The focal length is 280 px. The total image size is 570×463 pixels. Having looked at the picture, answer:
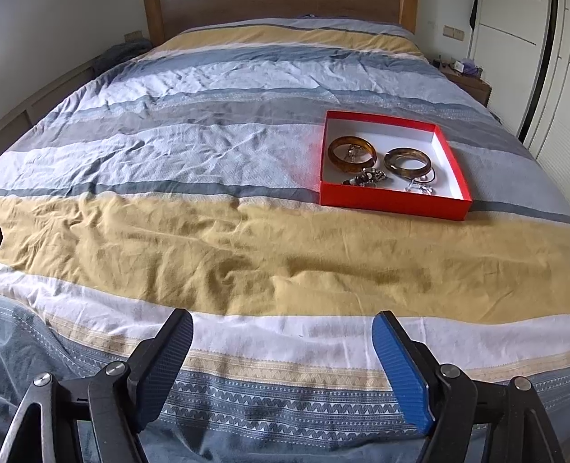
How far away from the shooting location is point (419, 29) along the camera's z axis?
1380 mm

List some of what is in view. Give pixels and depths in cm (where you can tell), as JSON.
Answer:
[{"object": "wooden headboard", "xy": [281, 0], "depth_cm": 132.7}, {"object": "shallow red box", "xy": [394, 202], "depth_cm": 32.3}, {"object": "brown bangle", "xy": [407, 163]}, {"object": "amber bangle", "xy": [351, 153]}, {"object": "small nightstand", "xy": [468, 84], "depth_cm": 128.6}, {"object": "bed", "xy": [209, 248], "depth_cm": 29.8}]

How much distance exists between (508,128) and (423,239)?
1575 mm

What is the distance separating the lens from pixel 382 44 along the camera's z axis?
3.748 ft

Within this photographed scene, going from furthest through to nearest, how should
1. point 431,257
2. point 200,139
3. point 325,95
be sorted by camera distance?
point 325,95, point 200,139, point 431,257

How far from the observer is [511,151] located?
1.509ft

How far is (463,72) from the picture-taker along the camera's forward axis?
4.365 feet

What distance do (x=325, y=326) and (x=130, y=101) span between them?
850mm

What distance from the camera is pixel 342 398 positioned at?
18.2 cm

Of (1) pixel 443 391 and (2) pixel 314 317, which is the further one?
(2) pixel 314 317

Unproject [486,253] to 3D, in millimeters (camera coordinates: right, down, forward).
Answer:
(250, 25, 279)

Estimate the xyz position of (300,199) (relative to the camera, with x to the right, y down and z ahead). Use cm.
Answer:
(1.9, -4.0, 35.4)

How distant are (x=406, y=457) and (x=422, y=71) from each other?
3.940 ft

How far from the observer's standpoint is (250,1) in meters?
1.336

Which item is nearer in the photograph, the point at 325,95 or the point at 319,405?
the point at 319,405

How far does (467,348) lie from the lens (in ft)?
0.661

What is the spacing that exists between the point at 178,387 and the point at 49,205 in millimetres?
426

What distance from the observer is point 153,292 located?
0.262 m
